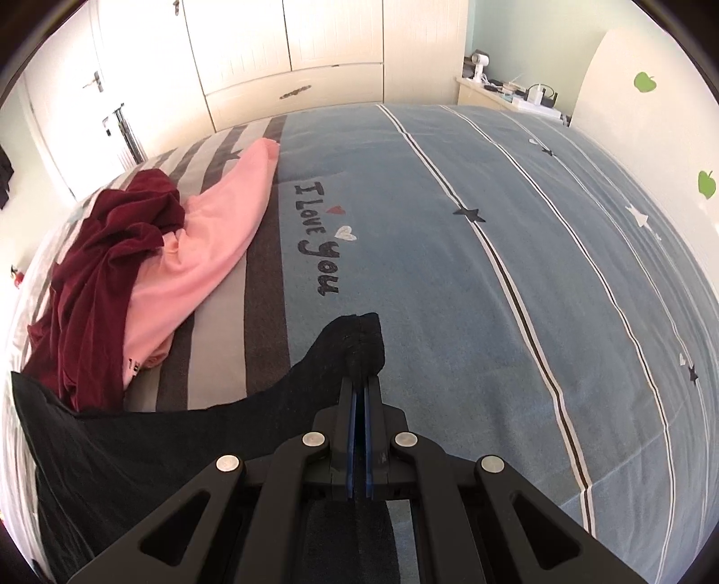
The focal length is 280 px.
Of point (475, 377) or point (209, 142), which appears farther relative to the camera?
point (209, 142)

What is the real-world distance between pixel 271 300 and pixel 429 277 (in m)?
0.132

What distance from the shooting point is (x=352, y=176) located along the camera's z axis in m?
0.297

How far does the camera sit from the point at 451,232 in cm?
25.1

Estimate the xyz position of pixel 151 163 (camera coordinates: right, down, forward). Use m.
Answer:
(-0.428, -0.302, 0.387)

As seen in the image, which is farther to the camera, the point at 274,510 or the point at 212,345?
the point at 212,345

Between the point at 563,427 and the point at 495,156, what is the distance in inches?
14.19

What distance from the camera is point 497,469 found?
0.204 ft

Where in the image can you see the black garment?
(135, 449)

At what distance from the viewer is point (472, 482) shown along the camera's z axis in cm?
6.4

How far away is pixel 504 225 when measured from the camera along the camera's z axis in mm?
255

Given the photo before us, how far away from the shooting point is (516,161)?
31.8 centimetres

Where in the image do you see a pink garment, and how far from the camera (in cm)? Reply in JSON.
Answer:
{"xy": [211, 251], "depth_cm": 21.9}

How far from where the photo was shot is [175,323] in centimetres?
19.2

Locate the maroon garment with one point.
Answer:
(99, 269)

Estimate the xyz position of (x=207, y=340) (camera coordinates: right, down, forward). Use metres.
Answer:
(-0.125, 0.024, 0.202)

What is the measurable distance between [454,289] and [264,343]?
158mm

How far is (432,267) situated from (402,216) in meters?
0.067

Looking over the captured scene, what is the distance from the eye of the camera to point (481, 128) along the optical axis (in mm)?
373

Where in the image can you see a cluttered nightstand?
(508, 94)
